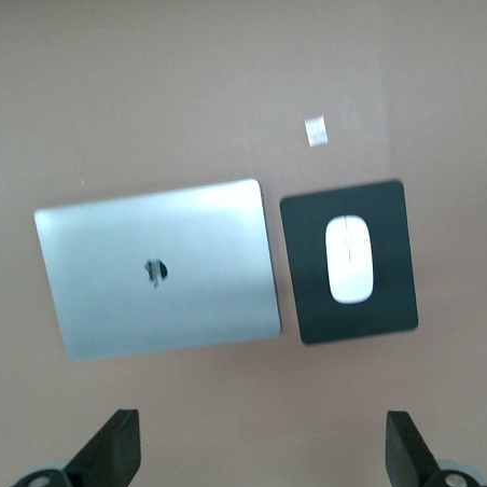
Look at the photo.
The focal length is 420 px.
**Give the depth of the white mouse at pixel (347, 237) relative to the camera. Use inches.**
21.7 inches.

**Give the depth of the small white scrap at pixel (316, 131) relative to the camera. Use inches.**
20.9 inches.

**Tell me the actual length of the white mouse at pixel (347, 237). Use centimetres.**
11.7 centimetres.

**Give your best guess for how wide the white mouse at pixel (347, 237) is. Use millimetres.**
60 millimetres.

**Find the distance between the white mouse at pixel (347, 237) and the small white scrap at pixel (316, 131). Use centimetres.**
14.1 centimetres.

